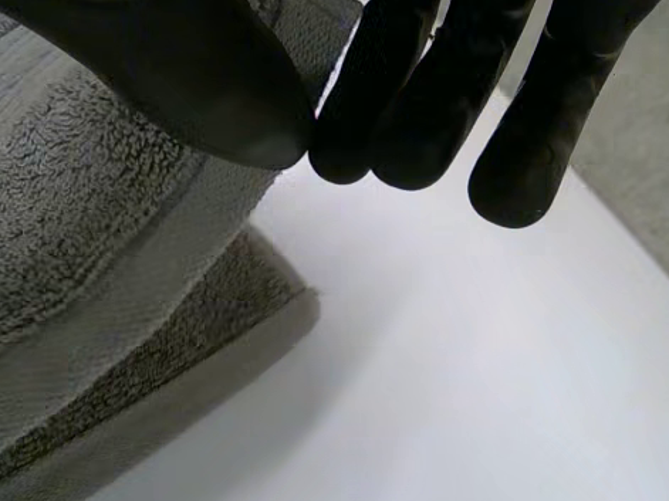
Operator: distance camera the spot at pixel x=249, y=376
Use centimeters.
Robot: It's roughly 22.3 cm from the lens.
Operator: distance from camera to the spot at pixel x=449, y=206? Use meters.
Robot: Estimated at 0.391 m.
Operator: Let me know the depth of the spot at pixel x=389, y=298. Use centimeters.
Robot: That's 29.9 cm.
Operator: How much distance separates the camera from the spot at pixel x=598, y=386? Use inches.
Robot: Maybe 14.8 in.
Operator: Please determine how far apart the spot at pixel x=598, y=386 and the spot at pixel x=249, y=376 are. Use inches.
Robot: I get 10.4 in.
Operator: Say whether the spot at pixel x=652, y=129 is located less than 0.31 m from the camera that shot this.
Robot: No.
